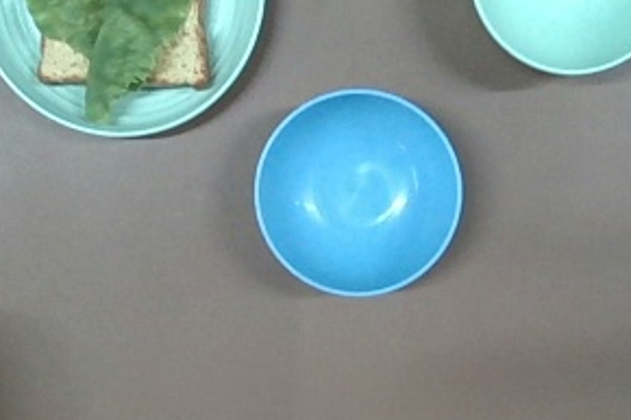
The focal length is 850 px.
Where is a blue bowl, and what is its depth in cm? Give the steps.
Location: (357, 181)
Edges: (255, 192), (462, 192)
Size in pixels = 462 - 255 = 207 px
Real size ≈ 13.8 cm
Depth = focal length × real size / size in pixels = 850 × 13.8 / 207 = 56.7 cm
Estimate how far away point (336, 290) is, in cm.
56.9
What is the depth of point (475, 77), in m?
0.59
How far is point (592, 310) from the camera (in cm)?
61.9
